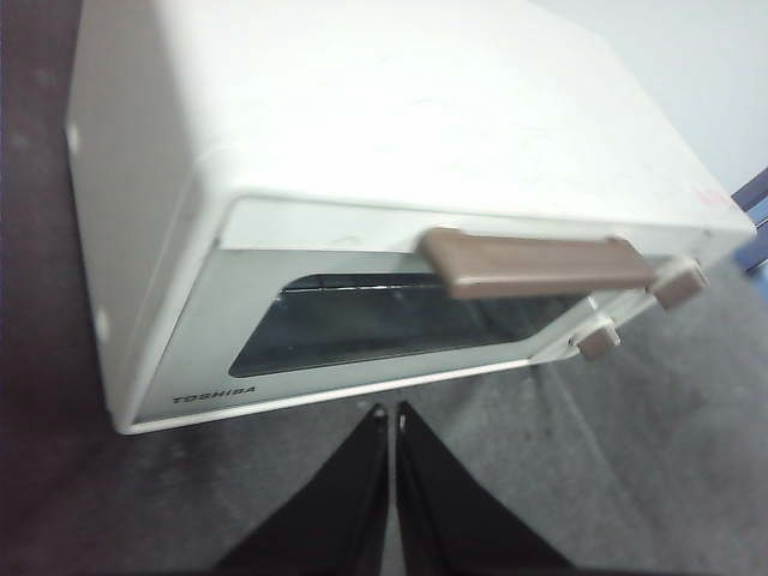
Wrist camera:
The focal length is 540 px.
For the tool tip to get to the oven located at (361, 180), move it 10 mm to the left, 43 mm up and 58 mm forward.
